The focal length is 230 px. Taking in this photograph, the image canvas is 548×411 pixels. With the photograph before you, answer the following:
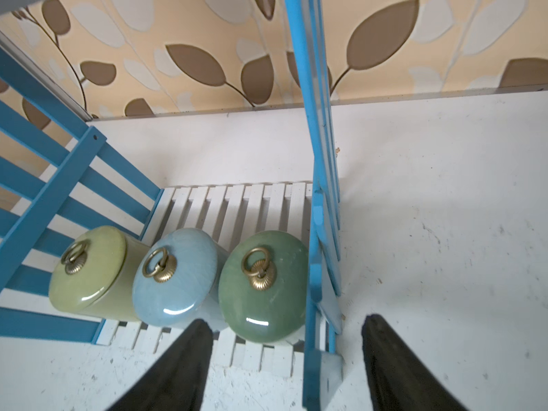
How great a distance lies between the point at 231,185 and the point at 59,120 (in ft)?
0.70

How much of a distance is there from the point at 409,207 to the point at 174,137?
1.520 feet

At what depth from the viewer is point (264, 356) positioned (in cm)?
24.0

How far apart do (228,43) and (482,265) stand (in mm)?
453

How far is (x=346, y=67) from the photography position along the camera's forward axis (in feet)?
1.27

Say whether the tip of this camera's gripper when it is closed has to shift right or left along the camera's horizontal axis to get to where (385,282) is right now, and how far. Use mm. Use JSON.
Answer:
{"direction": "right", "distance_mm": 120}

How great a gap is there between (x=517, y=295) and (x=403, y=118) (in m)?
0.26

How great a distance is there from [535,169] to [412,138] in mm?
142

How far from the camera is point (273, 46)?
371 mm

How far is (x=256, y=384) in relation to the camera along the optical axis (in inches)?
9.51

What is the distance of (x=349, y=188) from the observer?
32.4 cm

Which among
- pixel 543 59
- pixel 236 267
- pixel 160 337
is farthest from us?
pixel 543 59

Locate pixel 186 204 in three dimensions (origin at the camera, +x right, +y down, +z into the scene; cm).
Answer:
(-13.8, -0.2, 37.2)

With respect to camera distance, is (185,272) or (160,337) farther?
(160,337)

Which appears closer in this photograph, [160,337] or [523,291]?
[523,291]

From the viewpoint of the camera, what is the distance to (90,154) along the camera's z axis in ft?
0.92

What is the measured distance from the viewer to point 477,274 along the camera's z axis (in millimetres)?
232

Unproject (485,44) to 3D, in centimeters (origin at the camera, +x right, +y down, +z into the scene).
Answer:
(30.5, -21.7, 31.4)

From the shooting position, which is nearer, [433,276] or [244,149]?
[433,276]

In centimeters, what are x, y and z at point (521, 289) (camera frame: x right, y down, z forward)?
(24.3, 7.7, 21.7)

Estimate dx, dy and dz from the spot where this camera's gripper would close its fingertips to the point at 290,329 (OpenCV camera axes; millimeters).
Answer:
(7, 33, 68)

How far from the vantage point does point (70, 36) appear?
0.44 m

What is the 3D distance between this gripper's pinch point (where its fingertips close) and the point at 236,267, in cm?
9.8

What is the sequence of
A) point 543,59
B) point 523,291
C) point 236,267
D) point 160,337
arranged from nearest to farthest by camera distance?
point 236,267 < point 523,291 < point 160,337 < point 543,59

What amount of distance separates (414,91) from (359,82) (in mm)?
96

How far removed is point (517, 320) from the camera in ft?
0.68

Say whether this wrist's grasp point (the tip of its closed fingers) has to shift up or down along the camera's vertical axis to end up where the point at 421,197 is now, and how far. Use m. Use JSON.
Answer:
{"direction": "up", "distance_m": 0.059}
